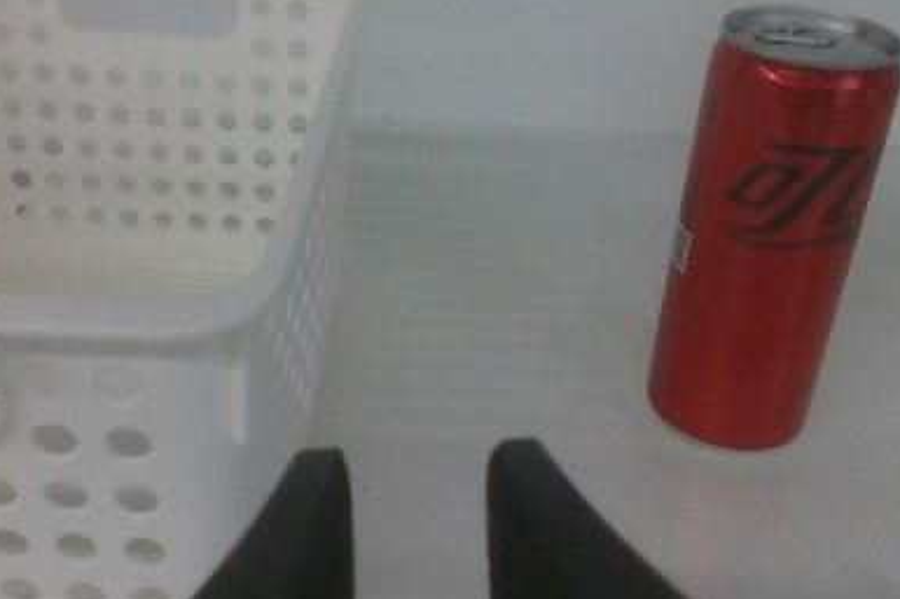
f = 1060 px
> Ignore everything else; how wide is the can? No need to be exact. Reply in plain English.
Maybe 2 inches.
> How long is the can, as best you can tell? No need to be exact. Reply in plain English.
I make the can about 6 inches.
